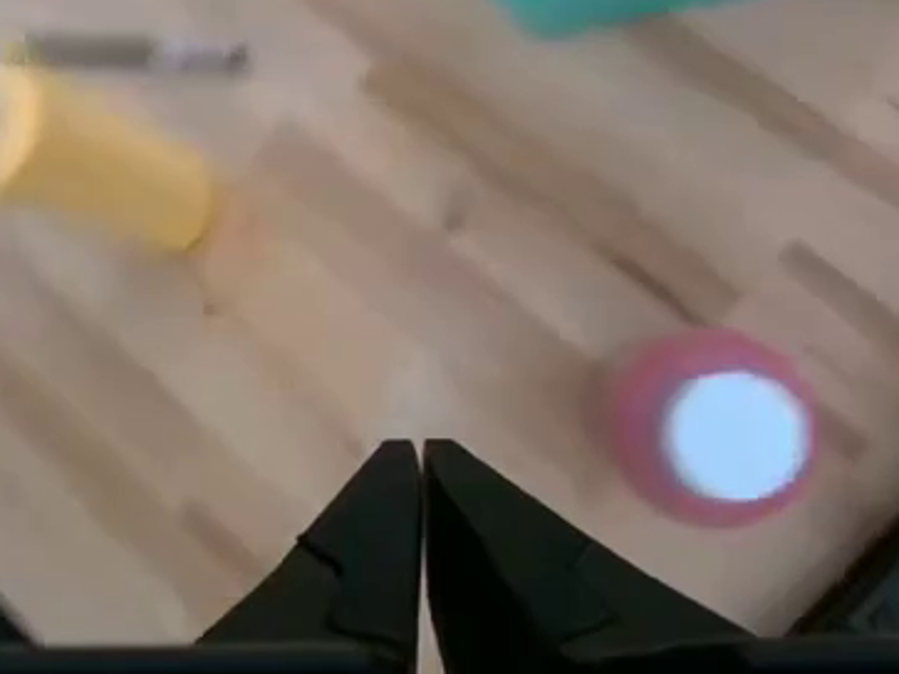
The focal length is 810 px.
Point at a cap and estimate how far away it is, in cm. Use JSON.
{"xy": [739, 420], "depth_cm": 17.1}
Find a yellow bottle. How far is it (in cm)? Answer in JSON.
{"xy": [11, 140], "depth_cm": 24.5}
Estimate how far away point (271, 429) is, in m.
0.37
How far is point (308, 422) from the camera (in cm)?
36.3
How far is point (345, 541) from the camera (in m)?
0.07
